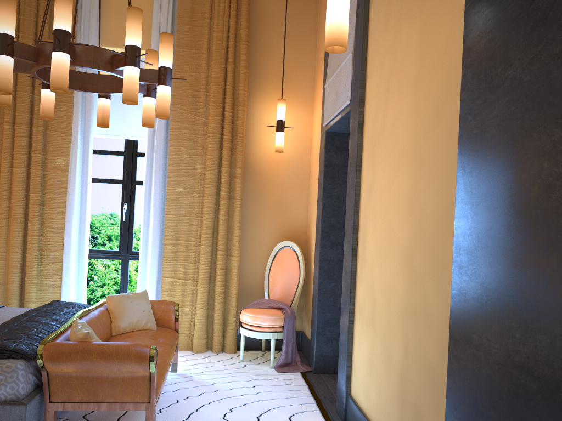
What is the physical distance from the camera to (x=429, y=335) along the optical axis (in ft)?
6.89

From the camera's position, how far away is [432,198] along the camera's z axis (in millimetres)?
2138

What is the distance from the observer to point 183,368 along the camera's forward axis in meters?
4.25

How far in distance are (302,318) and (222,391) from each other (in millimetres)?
1573

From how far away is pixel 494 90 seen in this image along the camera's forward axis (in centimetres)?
128

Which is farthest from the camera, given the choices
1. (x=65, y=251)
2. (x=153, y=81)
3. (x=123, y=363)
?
(x=65, y=251)

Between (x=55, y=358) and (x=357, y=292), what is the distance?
184 cm

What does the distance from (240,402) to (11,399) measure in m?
1.56

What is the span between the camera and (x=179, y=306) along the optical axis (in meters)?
4.82

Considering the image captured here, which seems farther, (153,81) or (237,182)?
(237,182)

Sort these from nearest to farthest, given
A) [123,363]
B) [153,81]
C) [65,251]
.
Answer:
[123,363], [153,81], [65,251]

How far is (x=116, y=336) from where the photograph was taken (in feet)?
12.1

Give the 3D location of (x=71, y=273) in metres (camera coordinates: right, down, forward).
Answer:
(-2.02, 0.51, 4.69)

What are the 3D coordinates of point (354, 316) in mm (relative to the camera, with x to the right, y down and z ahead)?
(493, 638, 3252)

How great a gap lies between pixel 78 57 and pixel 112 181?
252cm

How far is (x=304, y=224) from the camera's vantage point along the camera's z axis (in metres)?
5.13

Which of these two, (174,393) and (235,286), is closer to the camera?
(174,393)

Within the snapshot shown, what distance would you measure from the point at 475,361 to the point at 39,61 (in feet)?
8.95

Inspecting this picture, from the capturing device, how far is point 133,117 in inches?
202

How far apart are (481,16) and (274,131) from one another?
379 cm

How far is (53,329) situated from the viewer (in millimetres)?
3064

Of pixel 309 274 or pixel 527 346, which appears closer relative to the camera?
pixel 527 346

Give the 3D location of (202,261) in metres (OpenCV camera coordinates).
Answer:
(-0.77, 0.40, 4.77)
